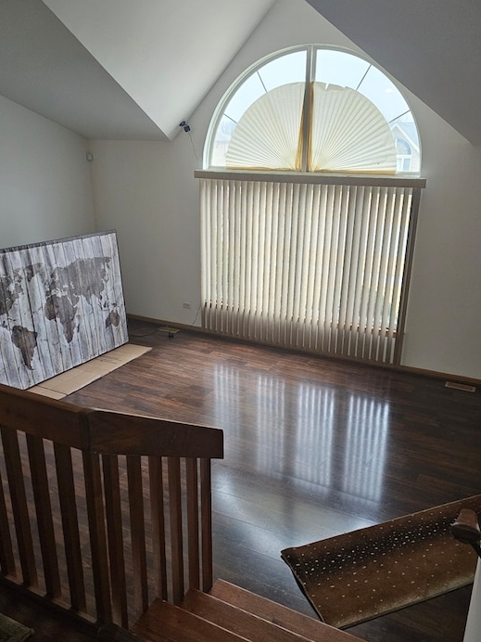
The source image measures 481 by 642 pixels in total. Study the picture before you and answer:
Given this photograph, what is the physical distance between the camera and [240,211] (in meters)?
5.05

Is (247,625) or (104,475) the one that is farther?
(247,625)

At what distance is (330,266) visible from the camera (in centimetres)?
476

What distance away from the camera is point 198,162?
5.28 m

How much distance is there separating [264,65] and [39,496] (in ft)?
14.7

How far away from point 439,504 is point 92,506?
2210mm

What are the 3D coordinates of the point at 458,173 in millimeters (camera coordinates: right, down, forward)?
(1789, -1212, 4148)

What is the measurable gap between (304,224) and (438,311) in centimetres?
146

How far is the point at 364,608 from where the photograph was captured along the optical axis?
2.20 metres

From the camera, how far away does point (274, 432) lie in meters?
3.67

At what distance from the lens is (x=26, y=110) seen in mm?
5187

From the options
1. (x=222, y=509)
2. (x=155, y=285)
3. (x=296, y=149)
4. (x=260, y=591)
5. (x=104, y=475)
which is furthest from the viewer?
(x=155, y=285)

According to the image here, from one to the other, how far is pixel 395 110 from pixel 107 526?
13.4ft

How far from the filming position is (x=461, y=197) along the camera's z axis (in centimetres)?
419

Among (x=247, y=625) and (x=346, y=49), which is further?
(x=346, y=49)

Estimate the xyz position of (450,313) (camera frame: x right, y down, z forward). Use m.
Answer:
(1.86, -0.07, 4.43)

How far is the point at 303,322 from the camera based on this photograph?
504 cm

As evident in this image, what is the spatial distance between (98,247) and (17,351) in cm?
134

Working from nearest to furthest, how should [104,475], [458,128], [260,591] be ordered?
[104,475], [260,591], [458,128]

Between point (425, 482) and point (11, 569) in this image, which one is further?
point (425, 482)

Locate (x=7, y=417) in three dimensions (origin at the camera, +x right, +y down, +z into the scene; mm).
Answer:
(-678, 283, 1474)

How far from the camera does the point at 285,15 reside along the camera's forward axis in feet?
14.8

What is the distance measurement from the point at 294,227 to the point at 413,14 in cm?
265
